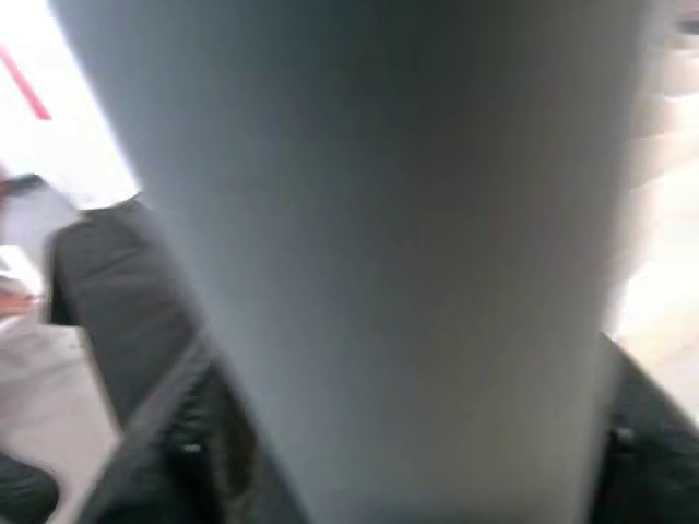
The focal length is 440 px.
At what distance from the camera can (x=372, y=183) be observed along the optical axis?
4.7 centimetres

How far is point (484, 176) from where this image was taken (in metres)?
0.046

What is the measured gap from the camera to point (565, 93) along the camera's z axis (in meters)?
0.043

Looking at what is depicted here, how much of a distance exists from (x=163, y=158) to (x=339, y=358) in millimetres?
34

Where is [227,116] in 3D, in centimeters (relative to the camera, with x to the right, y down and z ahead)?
(-1.3, -1.5, 4.6)

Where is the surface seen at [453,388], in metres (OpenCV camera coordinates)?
(0.014, 0.018, 0.061)

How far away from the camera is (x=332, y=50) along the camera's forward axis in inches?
1.62

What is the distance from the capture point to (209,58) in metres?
0.043

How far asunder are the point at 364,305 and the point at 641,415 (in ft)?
0.146

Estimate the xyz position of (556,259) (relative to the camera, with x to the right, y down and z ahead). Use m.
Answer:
(0.024, 0.000, 0.052)

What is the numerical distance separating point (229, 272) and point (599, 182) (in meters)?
0.046

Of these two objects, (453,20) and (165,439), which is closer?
(453,20)

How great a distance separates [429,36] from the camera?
0.040 m

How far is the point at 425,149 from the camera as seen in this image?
0.147 feet

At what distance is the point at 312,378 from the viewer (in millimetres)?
63

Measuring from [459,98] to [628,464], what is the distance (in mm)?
55

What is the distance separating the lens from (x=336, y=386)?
63mm

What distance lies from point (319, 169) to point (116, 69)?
25 mm

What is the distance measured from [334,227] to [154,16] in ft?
0.089
